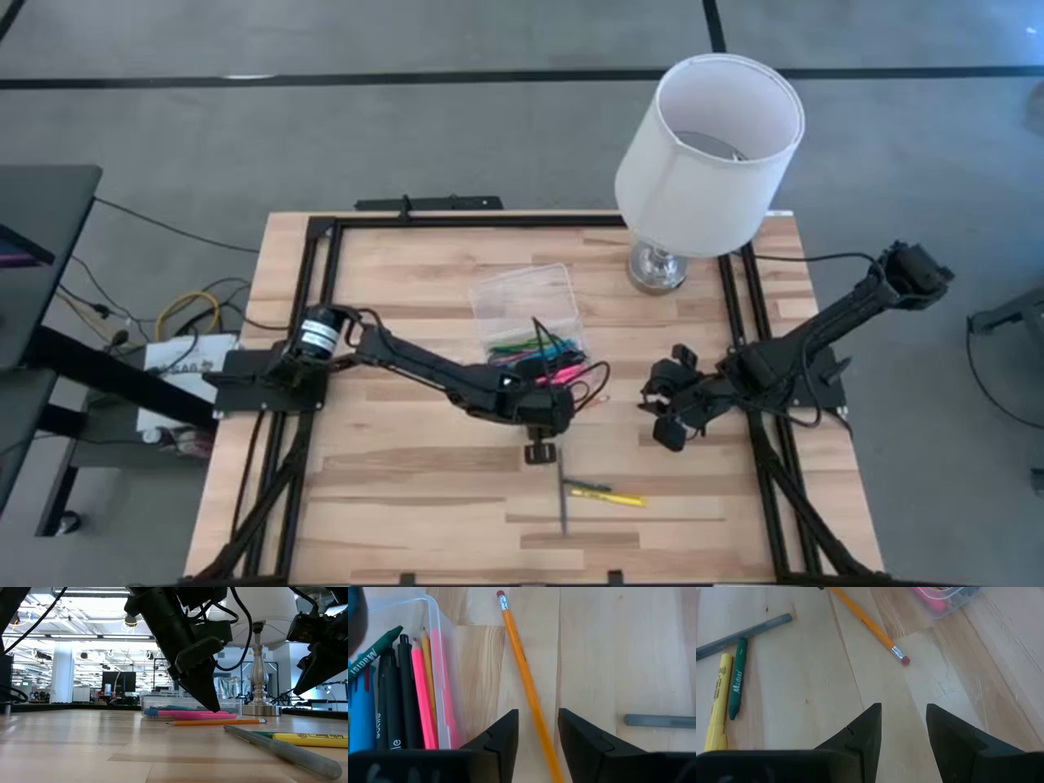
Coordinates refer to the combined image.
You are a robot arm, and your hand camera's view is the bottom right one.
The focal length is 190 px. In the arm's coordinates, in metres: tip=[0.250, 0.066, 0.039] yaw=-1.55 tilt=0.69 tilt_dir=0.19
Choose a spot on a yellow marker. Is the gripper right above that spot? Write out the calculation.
Yellow marker: pixel (717, 703)
Spot straight below the gripper: (908, 721)
Gap right in the picture ≈ -0.181 m
Gap up in the picture ≈ 0.017 m
Picture right, in the arm's axes = (cos(yaw), sin(yaw)) = (cos(-1.55), sin(-1.55)) = (0.021, -1.000)
Picture up, in the arm's axes = (-sin(yaw), cos(yaw)) = (1.000, 0.021)
Move = gap right · picture right + gap up · picture up = -0.181 · (0.021, -1.000) + 0.017 · (1.000, 0.021) = (0.013, 0.181) m
Goal = tip + move = (0.250, 0.066) + (0.013, 0.181) = (0.263, 0.247) m
Distance to move = √(0.013² + 0.181²) = 0.181 m
Lined up (within 0.02 m)? 0.181 ≥ 0.02, so no
